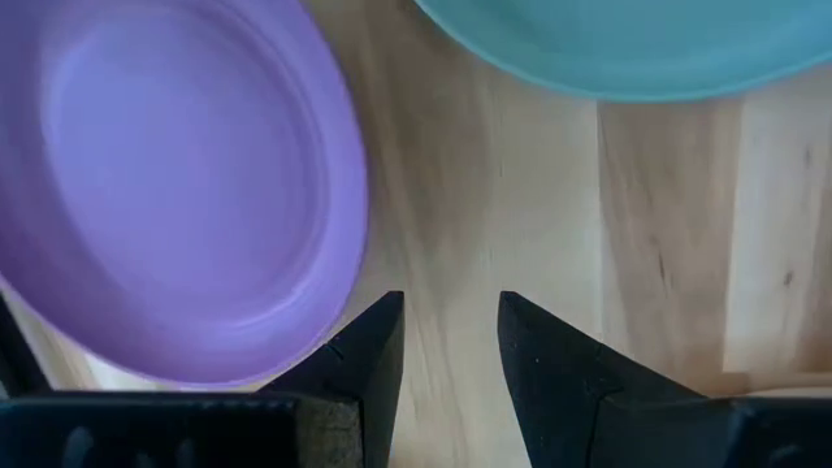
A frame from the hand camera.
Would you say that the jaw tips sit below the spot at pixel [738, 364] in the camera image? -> No.
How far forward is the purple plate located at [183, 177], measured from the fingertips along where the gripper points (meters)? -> The purple plate located at [183, 177] is 0.086 m ahead.
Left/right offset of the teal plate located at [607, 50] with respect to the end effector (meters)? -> 0.050 m right.
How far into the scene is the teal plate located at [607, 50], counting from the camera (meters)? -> Maybe 0.134 m.
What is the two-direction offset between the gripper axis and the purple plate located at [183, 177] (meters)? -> 0.114 m left and 0.017 m up in the end effector's frame.
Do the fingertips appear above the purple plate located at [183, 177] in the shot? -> No.
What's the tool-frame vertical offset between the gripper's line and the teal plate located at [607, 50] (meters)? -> Should be 0.066 m up.
